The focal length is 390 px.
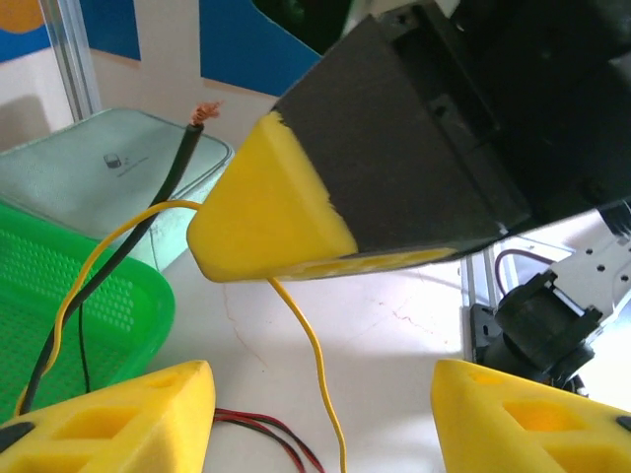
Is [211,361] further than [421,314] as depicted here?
No

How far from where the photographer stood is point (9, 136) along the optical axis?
618mm

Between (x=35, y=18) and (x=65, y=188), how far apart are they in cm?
35.8

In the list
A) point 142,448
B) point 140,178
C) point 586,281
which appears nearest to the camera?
point 142,448

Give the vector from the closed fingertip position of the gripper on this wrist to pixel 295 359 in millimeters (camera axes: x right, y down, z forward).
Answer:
(-25, 103, 340)

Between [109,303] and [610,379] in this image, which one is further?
[610,379]

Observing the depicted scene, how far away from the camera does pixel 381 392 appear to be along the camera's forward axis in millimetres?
421

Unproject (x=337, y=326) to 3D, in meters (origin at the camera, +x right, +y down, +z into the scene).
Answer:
(0.026, 0.111, 0.476)

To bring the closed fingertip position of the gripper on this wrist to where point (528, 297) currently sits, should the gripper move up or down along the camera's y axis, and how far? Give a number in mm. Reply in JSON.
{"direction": "down", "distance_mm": 24}

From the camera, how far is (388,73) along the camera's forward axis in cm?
8.6

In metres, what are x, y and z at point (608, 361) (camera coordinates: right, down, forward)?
(0.390, 0.167, 0.511)

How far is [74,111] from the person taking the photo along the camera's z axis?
724 millimetres

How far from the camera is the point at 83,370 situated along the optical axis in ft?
1.25

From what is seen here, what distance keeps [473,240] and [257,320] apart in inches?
15.97

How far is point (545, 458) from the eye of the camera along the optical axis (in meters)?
0.05

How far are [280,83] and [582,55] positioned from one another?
60.5cm

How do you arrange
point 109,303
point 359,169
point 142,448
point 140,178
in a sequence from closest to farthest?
point 142,448
point 359,169
point 109,303
point 140,178

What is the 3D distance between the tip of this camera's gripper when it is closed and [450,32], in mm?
93

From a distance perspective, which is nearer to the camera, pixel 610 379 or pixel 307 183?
pixel 307 183

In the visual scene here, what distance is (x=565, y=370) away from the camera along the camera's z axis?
354 millimetres

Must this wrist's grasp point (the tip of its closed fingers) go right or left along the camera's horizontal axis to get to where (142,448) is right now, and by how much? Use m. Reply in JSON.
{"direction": "left", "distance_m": 0.029}

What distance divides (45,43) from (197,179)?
0.40m

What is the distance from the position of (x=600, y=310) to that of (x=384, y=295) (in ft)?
0.81

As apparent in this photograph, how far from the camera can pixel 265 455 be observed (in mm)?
355

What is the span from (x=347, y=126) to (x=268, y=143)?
1.7 cm

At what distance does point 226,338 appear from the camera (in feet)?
1.44

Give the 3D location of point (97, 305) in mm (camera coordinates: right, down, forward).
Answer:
(-229, 73, 403)
